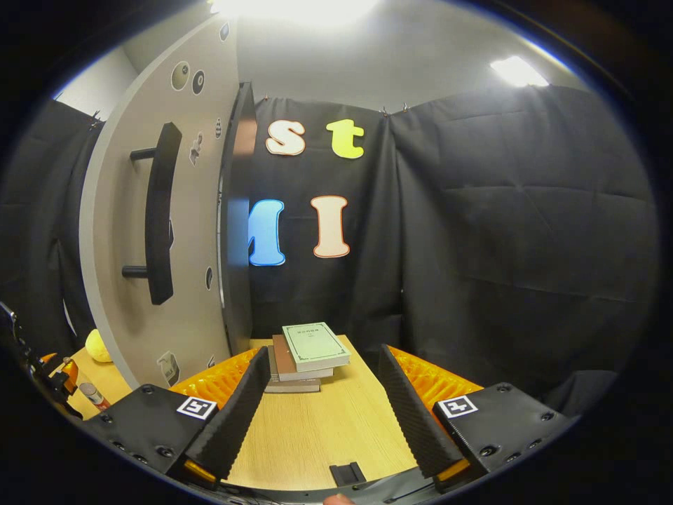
Need the closer of the point at column 259, row 104 and the point at column 483, row 153 to the camera.
A) the point at column 259, row 104 B) the point at column 483, row 153
B) the point at column 483, row 153

how far is it the point at column 254, row 281 to the point at column 483, row 153
A) 273 centimeters B) 108 centimeters C) 172 centimeters
B) 108 centimeters

Order the point at column 371, row 101 and the point at column 254, row 281 by distance to the camera: which is closest?
A) the point at column 371, row 101 B) the point at column 254, row 281
B) the point at column 254, row 281

